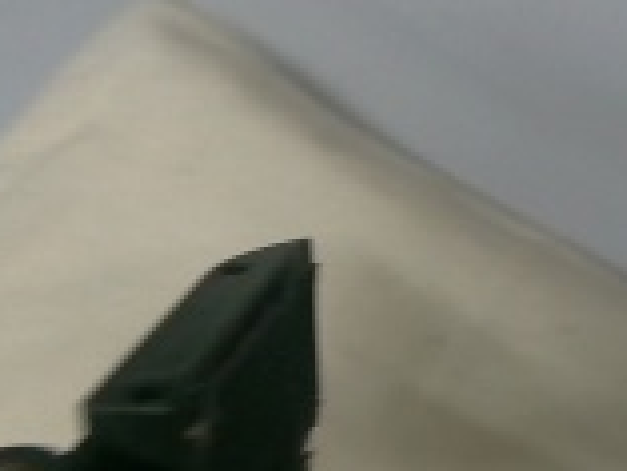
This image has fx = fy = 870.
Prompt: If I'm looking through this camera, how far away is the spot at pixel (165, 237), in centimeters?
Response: About 16.2 centimeters.

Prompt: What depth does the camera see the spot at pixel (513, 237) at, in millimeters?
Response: About 144 millimeters.

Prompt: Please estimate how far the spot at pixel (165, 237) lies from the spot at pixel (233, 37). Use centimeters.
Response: About 4.4 centimeters.

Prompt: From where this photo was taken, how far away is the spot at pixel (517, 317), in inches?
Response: About 5.4 inches.

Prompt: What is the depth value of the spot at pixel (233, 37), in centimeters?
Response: About 18.0 centimeters.

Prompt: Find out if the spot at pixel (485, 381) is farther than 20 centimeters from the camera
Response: No.

